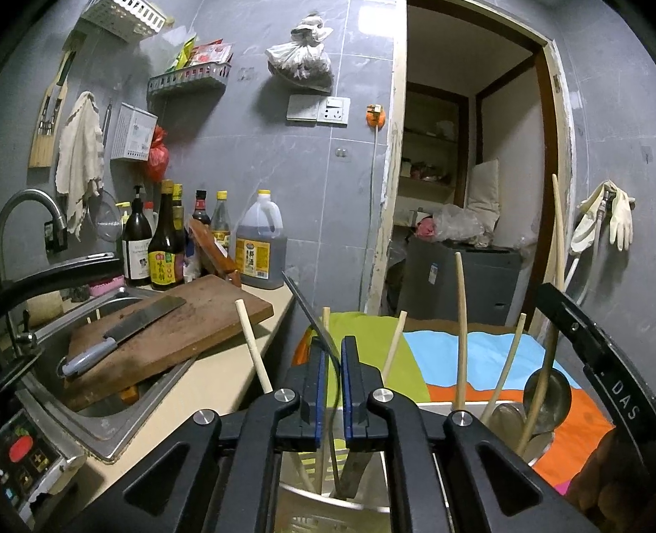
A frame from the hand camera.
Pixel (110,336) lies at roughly 0.296 m from the camera.
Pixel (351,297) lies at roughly 0.760 m from the camera.
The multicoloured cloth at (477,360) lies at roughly 0.371 m from the camera.
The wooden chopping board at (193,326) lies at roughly 0.356 m from the camera.
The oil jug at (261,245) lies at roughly 0.629 m from the camera.
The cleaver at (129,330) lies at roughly 0.324 m from the camera.
